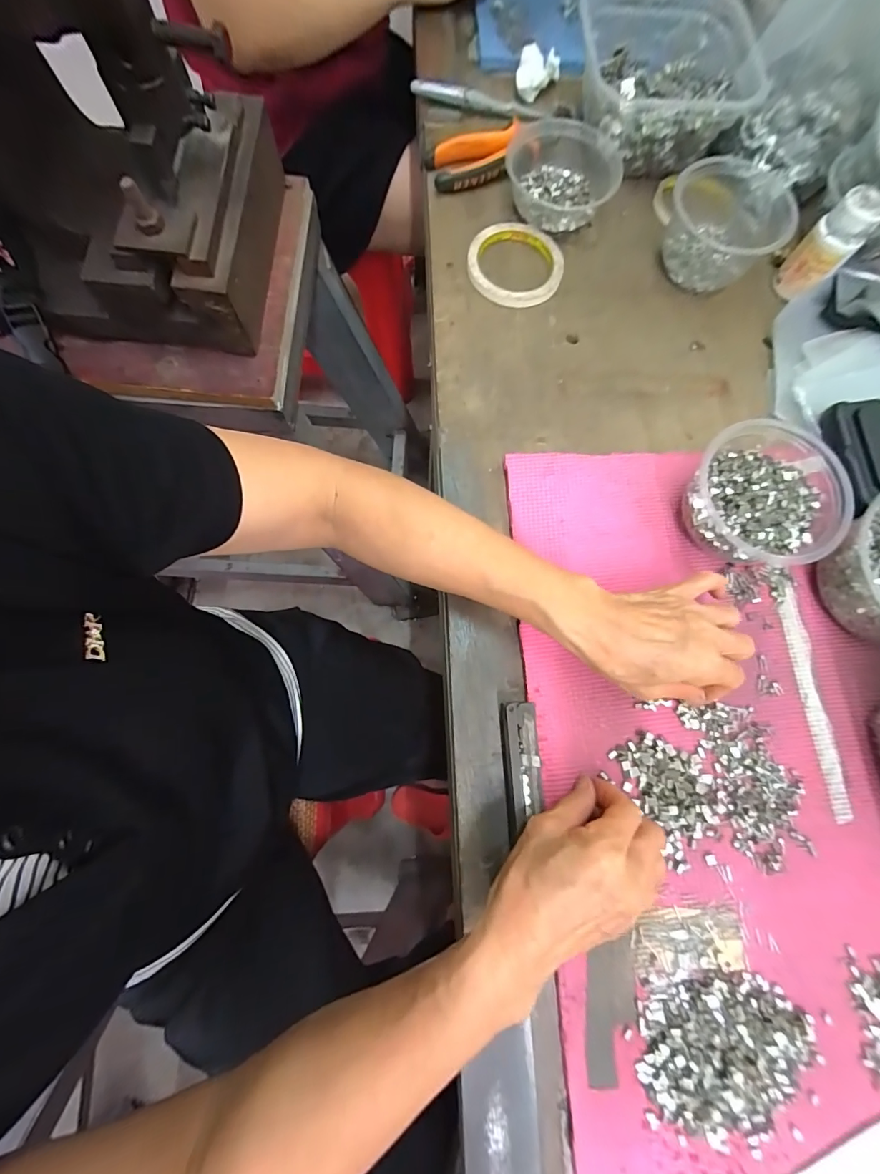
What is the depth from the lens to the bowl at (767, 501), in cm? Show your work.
Edges: (682, 497), (853, 497)
Actual span across the line of sight: about 14.1 cm
Span in the image = 853 - 682 = 171 px
Focal length: about 430 px
Depth = focal length * actual span / span in the image = 430 * 14.1 / 171 = 35.5 cm
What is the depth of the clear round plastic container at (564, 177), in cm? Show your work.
Edges: (506, 171), (623, 171)
Actual span across the line of sight: about 12.3 cm
Span in the image = 623 - 506 = 117 px
Depth = focal length * actual span / span in the image = 430 * 12.3 / 117 = 45.2 cm
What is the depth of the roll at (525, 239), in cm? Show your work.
Edges: (466, 264), (564, 264)
Actual span across the line of sight: about 10.2 cm
Span in the image = 564 - 466 = 98 px
Depth = focal length * actual span / span in the image = 430 * 10.2 / 98 = 44.8 cm
